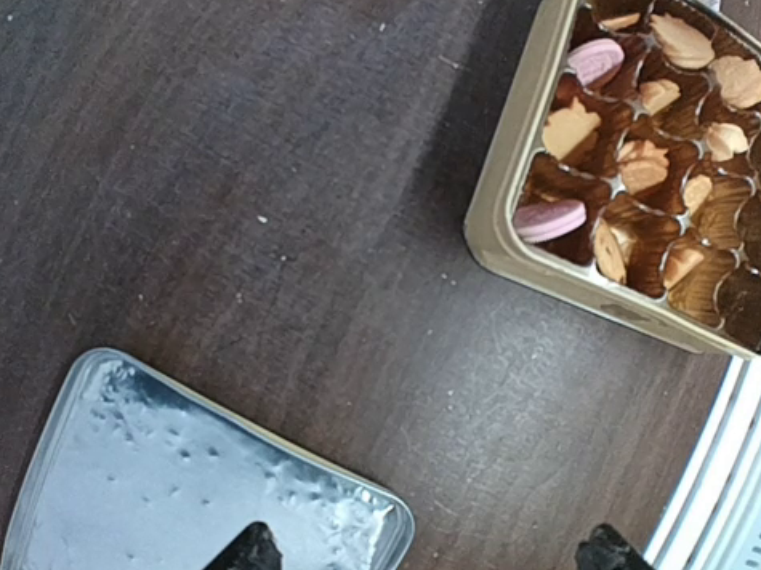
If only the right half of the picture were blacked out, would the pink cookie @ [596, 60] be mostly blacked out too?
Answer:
yes
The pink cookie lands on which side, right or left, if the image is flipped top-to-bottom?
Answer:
right
